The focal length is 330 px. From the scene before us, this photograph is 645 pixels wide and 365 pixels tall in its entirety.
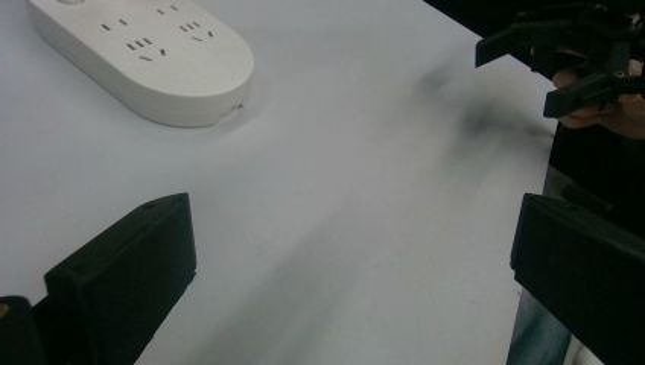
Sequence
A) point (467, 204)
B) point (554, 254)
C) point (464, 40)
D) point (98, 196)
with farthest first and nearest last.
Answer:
point (464, 40)
point (467, 204)
point (98, 196)
point (554, 254)

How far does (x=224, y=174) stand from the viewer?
225mm

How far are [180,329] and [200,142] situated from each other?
0.405ft

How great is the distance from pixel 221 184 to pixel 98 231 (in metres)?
0.073

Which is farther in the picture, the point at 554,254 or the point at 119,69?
the point at 119,69

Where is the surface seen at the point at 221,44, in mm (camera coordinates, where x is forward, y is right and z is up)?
(250, -77, 105)

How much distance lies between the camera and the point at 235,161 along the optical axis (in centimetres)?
23.3

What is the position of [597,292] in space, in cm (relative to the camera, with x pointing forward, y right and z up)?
(6.6, 5.6, -2.2)

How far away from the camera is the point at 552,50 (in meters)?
0.299

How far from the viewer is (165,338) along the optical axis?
0.528ft

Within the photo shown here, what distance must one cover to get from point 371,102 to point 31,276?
0.281 meters

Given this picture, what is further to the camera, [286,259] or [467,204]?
[467,204]

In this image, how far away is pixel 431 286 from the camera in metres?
0.226

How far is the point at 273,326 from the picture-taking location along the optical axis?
180 mm

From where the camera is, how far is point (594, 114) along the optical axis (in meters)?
0.311

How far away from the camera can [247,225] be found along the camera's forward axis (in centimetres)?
20.8

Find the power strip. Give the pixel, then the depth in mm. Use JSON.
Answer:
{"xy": [143, 63], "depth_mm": 215}
